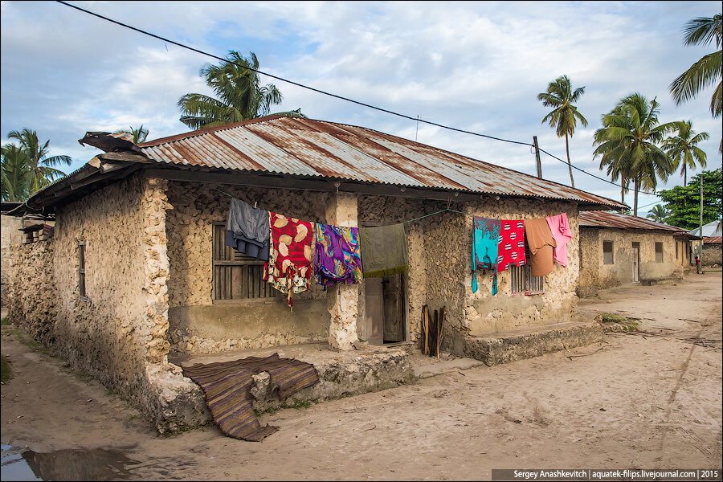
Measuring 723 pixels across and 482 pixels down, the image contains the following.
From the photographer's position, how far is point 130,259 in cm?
625

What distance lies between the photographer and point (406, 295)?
934 centimetres

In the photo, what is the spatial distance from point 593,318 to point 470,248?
4.37 meters

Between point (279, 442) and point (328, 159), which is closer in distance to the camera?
point (279, 442)

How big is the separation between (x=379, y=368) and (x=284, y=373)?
5.04 feet

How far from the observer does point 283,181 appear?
6.48 metres

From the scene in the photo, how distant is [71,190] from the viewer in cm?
692

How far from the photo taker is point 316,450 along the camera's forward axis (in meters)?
4.82

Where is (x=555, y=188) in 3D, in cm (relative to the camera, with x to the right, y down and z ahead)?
(431, -117, 1086)

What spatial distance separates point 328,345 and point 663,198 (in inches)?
1456

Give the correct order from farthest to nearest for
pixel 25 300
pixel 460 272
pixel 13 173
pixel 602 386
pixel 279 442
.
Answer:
pixel 13 173 > pixel 25 300 > pixel 460 272 > pixel 602 386 > pixel 279 442

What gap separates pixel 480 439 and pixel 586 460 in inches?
41.4

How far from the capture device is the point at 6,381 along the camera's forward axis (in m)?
7.43

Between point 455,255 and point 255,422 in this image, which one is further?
point 455,255

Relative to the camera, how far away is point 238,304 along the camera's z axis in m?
7.16

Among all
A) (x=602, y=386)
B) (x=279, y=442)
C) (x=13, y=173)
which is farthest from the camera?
(x=13, y=173)

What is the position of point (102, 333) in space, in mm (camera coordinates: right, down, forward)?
(-3800, 1361, 7172)

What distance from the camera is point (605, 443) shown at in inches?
199

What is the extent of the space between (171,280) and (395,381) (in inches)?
138

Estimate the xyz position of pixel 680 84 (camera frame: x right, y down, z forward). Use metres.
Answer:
(8.95, -4.38, 13.70)

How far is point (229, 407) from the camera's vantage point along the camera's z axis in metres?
5.37

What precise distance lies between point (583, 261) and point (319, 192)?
12429 mm

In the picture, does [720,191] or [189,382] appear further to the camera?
[720,191]
